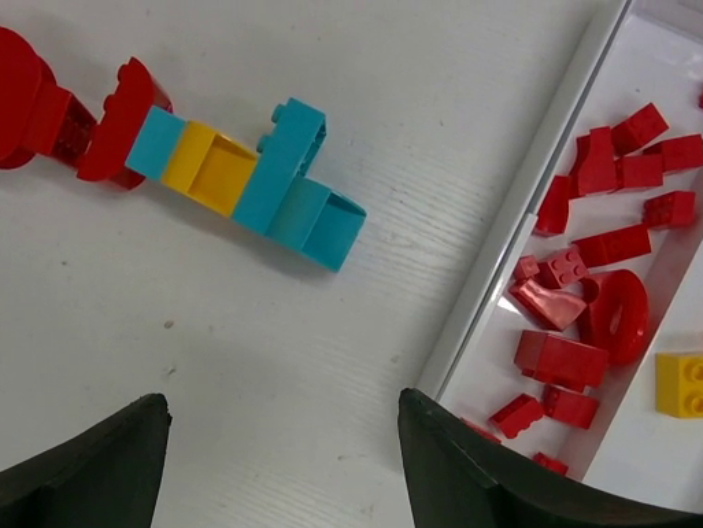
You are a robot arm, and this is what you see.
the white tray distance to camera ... 28cm
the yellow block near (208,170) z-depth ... 25cm
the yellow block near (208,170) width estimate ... 4cm
